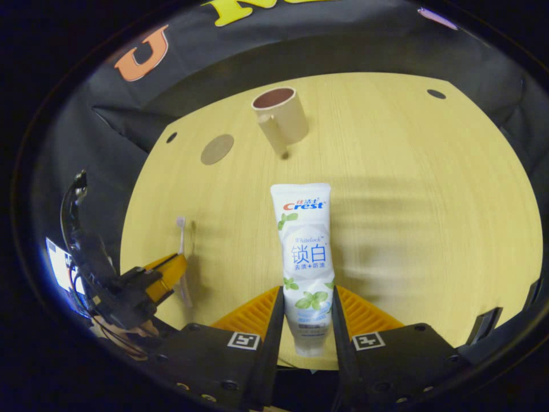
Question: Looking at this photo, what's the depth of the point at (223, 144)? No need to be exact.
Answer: 40 cm.

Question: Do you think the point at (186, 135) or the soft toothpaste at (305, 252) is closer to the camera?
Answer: The soft toothpaste at (305, 252).

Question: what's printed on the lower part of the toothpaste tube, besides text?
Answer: green mint leaves

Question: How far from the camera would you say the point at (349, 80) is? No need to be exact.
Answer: 35 cm.

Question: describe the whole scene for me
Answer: A wrist or gripper camera looks at a light wood-look table with a white Crest toothpaste tube between the gripper's two fingers. A mug and a flat round tan disc sit further back, and another gripper with orange parts is at the left next to a thin toothbrush-like item. Dark fabric surrounds the table, with some colourful letters on it at the top.

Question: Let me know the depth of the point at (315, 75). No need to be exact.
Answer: 43 cm.

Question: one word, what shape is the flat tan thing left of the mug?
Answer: round

